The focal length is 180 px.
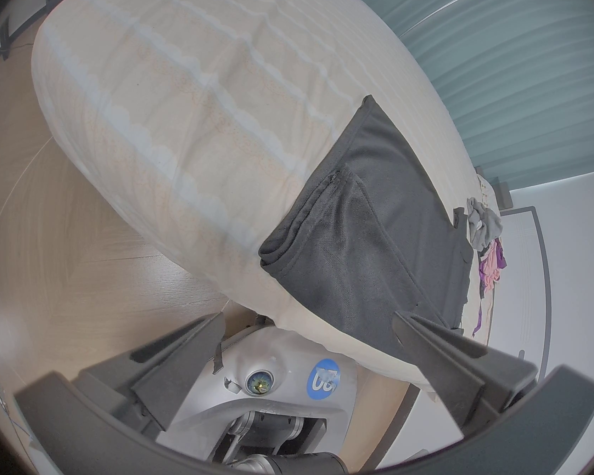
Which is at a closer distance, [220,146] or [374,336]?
[220,146]

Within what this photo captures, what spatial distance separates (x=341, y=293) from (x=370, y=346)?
0.315 ft

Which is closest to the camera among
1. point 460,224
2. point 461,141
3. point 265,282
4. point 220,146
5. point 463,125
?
point 220,146

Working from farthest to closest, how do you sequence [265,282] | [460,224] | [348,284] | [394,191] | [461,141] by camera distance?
[461,141] > [460,224] > [394,191] > [348,284] > [265,282]

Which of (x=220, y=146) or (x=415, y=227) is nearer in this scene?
(x=220, y=146)

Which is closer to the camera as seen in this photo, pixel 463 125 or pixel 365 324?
pixel 365 324

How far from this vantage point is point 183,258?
0.14 m

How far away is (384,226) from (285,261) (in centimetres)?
13.9

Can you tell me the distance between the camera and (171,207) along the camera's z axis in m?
0.12

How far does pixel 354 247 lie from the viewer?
0.18 meters

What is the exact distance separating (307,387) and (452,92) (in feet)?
6.24

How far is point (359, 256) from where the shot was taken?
7.18 inches

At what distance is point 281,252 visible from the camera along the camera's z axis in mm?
143

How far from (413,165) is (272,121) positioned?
26.9 cm

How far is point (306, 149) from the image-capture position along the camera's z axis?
168 millimetres

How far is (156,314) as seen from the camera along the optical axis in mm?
407

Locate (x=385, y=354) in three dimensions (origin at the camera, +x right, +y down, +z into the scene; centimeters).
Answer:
(12.0, 16.5, 21.5)

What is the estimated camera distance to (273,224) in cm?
14.6

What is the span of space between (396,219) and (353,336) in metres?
0.16

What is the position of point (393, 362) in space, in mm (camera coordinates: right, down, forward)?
(148, 200, 237)

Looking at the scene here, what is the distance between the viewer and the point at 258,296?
157 mm

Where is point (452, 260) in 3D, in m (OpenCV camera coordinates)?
(0.368, 0.060, 0.351)

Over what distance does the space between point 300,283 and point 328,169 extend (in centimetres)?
11.3
